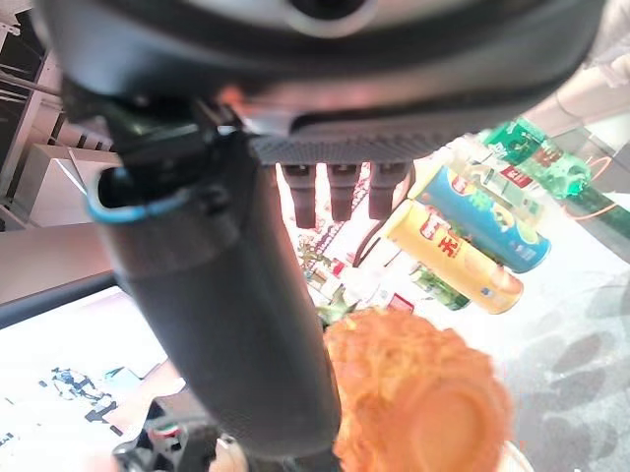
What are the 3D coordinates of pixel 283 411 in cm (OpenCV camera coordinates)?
(-0.8, 4.6, 8.2)

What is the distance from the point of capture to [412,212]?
0.40 m

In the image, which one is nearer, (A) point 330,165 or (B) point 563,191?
(A) point 330,165

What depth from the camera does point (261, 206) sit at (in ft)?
0.20

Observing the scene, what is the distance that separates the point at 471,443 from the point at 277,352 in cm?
12.7

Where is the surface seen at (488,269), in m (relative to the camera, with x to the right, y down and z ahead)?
(0.229, 0.033, 0.388)

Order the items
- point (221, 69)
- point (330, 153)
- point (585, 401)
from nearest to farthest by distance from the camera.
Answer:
point (221, 69) → point (330, 153) → point (585, 401)

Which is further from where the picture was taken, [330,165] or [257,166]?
[330,165]

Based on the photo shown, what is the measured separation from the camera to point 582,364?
294mm

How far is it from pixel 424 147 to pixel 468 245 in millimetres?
378

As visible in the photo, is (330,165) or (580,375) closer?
(330,165)

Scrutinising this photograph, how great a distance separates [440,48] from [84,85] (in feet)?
0.19

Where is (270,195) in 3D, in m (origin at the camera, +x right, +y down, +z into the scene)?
(-0.009, -0.011, 0.065)

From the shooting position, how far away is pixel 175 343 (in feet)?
0.22

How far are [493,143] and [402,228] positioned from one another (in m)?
0.20

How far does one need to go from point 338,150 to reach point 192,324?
51mm

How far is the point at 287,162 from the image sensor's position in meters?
0.08

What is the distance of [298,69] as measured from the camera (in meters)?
0.05

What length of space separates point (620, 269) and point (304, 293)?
41.8 cm

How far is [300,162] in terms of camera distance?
0.08 m

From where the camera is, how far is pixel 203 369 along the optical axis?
0.232ft

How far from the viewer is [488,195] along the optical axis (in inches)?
16.93

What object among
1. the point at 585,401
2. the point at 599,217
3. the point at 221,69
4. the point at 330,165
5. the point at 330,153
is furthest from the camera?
the point at 599,217
